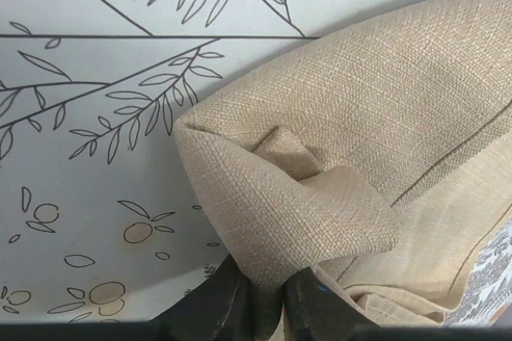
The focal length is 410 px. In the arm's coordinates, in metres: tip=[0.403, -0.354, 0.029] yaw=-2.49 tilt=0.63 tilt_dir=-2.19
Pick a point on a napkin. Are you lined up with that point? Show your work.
Napkin: at (414, 126)
Spot straight below the gripper: (256, 239)
Error right in the picture ≈ 0.055 m
Error up in the picture ≈ 0.040 m
Picture right, in the arm's axes = (cos(yaw), sin(yaw)) = (cos(-2.49), sin(-2.49)) = (-0.795, -0.606)
Picture up, in the arm's axes = (-sin(yaw), cos(yaw)) = (0.606, -0.795)
Move = error right × picture right + error up × picture up = 0.055 × (-0.795, -0.606) + 0.040 × (0.606, -0.795) = (-0.019, -0.065) m
Goal = tip + move = (0.403, -0.354) + (-0.019, -0.065) = (0.384, -0.419) m
Length of the move = √((-0.019)² + (-0.065)²) = 0.068 m
Lined up (within 0.02 m)? 0.068 ≥ 0.02, so no
